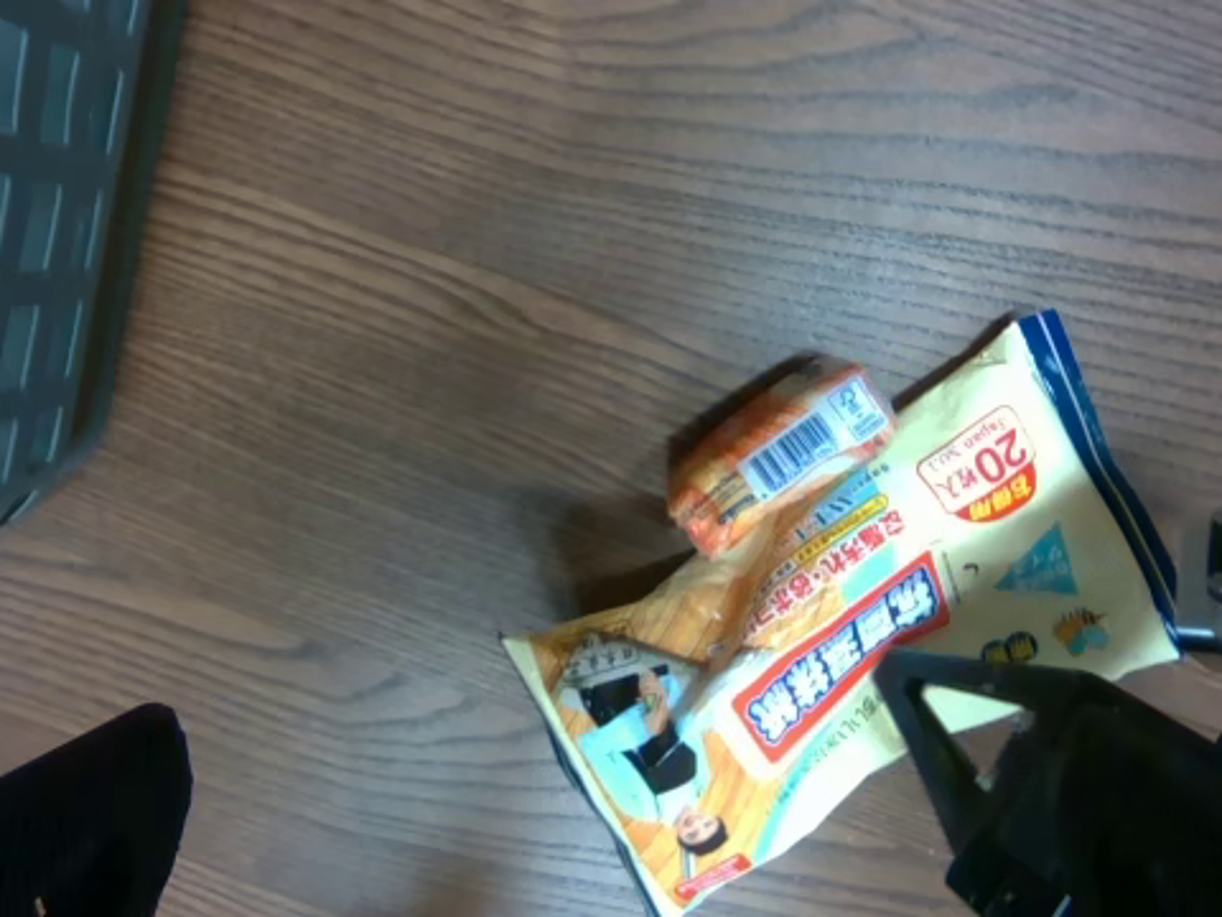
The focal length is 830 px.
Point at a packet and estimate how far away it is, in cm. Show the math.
Location: (968, 546)
Opposite edges: (553, 737), (1106, 453)
Apparent size = sqrt((1106 - 553)^2 + (737 - 453)^2) = 622 px
Real size: about 21.4 cm
Depth = focal length * real size / apparent size = 830 * 21.4 / 622 = 28.6 cm
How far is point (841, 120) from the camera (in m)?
0.283
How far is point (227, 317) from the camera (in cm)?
31.1
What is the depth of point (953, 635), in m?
0.294
